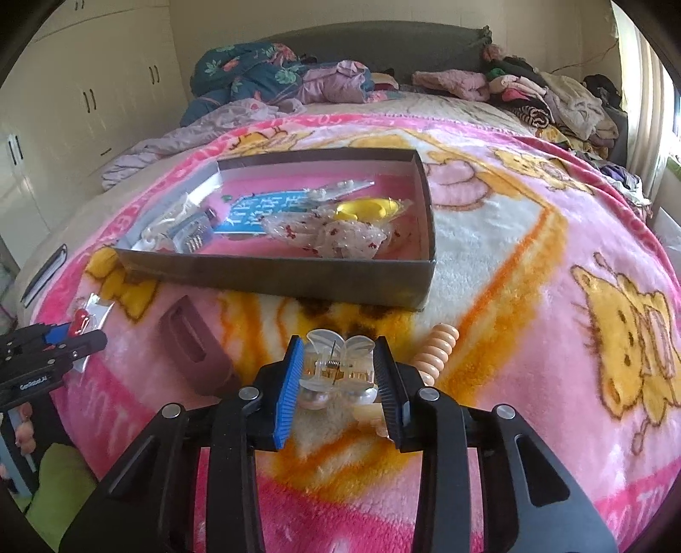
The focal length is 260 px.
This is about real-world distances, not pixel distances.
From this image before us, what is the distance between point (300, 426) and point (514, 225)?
0.859ft

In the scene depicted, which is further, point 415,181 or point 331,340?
point 415,181

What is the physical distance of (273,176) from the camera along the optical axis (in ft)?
1.142

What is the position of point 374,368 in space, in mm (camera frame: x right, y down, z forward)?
(16, 38, 107)

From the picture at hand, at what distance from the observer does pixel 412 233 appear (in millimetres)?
222

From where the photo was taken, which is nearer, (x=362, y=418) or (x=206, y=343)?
(x=362, y=418)

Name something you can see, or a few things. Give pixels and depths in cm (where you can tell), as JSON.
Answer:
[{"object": "open dark box", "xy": [298, 276], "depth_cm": 16.3}, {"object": "peach spiral hair tie", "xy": [438, 348]}]

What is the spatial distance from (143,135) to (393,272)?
277.1 cm

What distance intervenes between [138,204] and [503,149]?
0.751m

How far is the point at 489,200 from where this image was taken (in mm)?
261

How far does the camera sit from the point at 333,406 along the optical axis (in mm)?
136

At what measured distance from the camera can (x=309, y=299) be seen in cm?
18.0

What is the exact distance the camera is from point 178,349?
0.145 m

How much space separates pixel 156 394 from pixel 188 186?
28.0 centimetres

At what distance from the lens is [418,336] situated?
156mm

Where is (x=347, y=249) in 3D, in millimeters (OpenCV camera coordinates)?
(5, -18, 151)

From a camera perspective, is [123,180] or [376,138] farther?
[123,180]

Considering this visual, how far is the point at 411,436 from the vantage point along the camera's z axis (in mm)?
60
